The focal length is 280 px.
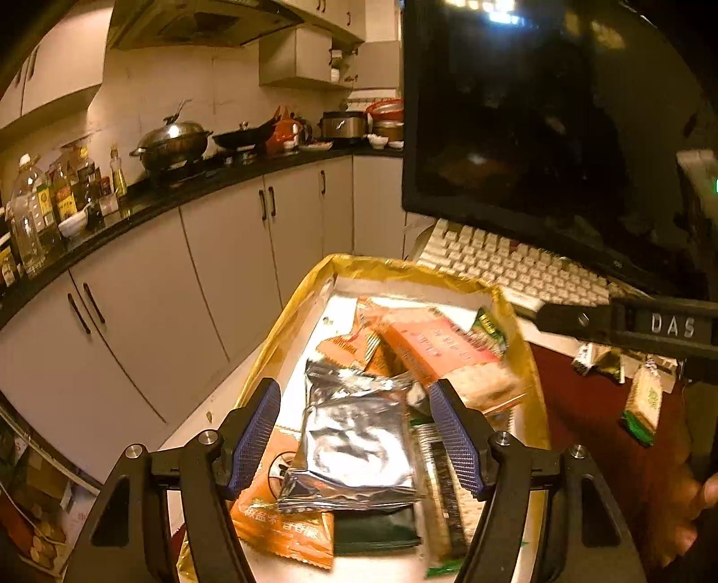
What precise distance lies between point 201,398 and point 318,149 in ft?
4.283

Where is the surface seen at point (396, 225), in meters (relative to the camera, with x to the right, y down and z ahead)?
(0.250, -0.512, 1.620)

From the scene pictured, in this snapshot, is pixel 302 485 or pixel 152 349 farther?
pixel 152 349

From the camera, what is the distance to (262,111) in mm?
1293

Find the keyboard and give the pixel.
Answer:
[516,269]

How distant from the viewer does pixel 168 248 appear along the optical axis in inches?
26.47

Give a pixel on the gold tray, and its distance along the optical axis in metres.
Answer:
[287,341], 0.204 metres

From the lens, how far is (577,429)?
0.164 metres

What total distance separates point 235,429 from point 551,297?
0.341 metres

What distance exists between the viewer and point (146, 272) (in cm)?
62.2

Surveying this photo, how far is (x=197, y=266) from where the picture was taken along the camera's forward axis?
0.798 m

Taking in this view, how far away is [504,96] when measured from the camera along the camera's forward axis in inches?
8.98

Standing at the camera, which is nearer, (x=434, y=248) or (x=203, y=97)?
(x=434, y=248)

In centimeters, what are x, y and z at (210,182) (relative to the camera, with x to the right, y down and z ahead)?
(-46.5, -40.5, 72.8)

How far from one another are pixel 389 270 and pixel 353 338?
3.82 inches

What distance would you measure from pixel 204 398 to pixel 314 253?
90.0 cm

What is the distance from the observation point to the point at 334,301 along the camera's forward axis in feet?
0.943

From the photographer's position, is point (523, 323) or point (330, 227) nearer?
point (523, 323)

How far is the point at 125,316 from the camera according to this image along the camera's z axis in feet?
1.911

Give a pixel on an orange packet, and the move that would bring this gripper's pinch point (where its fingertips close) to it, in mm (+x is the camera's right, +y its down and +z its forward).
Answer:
(287, 525), offset (-35, 77, -24)
